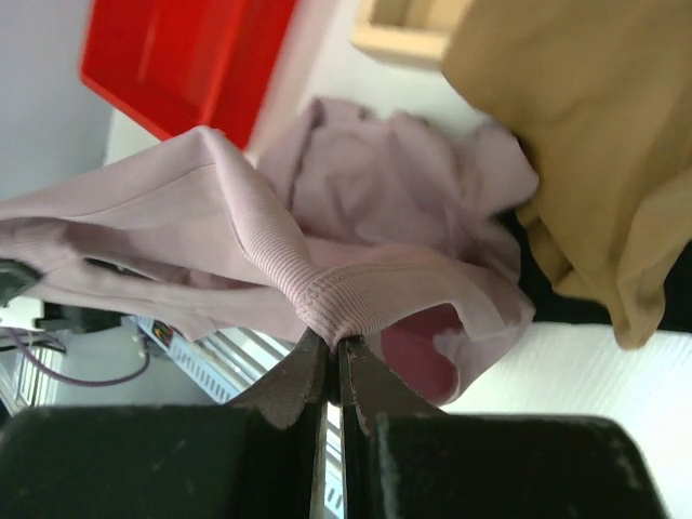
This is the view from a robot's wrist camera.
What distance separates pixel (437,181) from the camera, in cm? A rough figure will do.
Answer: 31
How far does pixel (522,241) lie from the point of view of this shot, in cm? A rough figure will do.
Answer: 32
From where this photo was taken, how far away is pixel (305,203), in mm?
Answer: 416
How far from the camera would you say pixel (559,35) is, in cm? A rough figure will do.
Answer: 23
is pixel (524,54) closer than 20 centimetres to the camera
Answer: No.
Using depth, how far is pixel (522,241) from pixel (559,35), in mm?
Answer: 140
